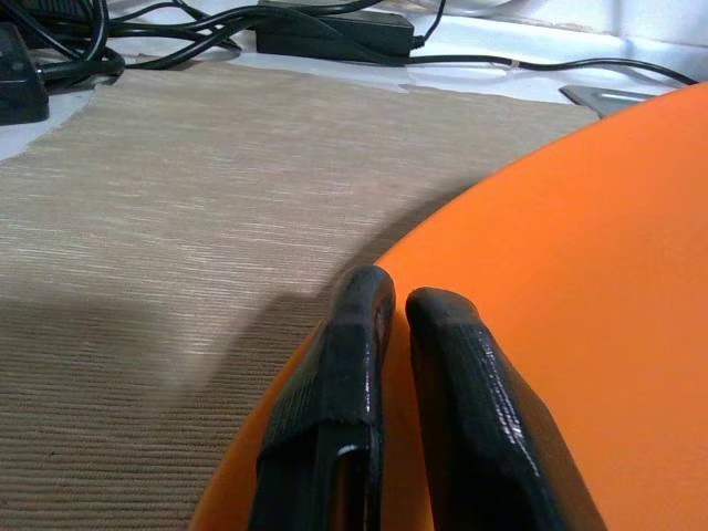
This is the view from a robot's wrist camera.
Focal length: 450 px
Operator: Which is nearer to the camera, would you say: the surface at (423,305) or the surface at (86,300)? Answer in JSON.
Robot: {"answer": "surface at (423,305)"}
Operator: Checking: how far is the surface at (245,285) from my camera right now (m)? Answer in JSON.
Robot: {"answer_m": 0.152}
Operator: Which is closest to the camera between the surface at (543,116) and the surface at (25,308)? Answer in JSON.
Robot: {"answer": "surface at (25,308)"}
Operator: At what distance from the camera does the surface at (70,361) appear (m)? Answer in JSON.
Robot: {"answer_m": 0.121}
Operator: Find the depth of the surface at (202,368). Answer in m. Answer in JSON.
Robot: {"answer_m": 0.123}
